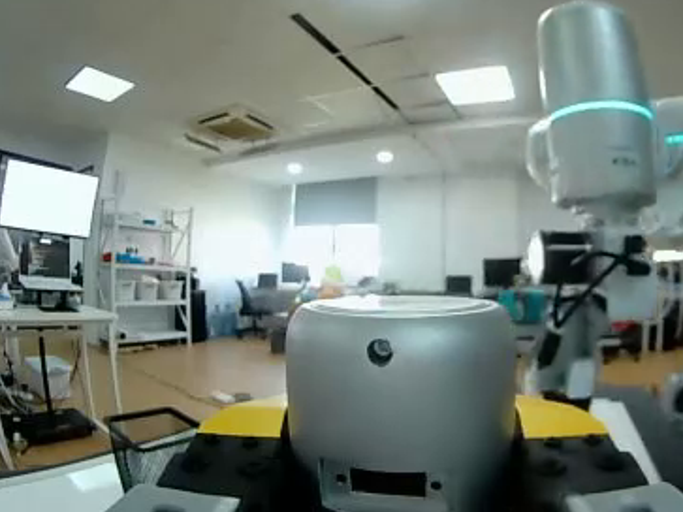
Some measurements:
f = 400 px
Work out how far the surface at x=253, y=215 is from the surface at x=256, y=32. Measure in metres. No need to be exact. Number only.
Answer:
3.95
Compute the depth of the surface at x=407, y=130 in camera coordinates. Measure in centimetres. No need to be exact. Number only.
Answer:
412
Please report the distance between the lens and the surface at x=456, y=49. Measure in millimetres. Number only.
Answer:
2597
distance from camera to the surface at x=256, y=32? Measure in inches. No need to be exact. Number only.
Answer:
98
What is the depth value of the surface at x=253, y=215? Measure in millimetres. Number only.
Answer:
6249
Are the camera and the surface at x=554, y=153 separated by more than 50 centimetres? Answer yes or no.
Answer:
no
